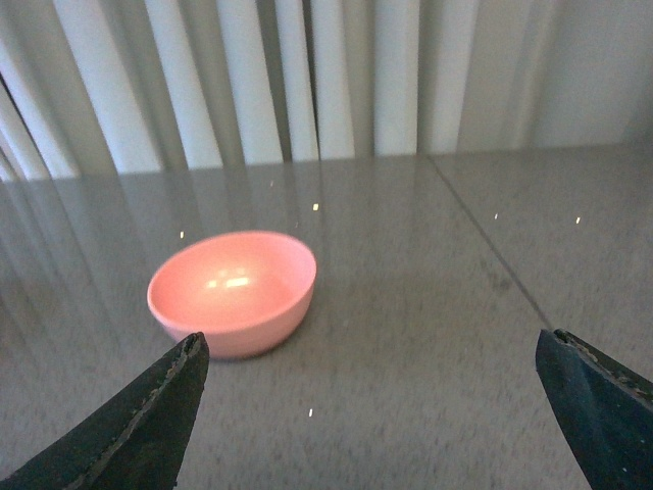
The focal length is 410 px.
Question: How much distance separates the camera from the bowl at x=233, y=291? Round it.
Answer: 39 cm.

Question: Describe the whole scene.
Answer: A single pink bowl sits on a dark grey speckled surface, with nothing inside it. Pale vertical folds that look like a curtain run along the background. Two dark gripper fingers reach in from the lower left and lower right.

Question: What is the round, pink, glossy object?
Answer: It is an empty bowl.

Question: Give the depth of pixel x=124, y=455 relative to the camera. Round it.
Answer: 7 cm.

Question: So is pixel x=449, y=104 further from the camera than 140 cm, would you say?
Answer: Nope.

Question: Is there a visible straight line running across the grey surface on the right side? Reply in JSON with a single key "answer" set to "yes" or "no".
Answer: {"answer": "yes"}

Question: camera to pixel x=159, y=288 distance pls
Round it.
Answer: 33 cm.

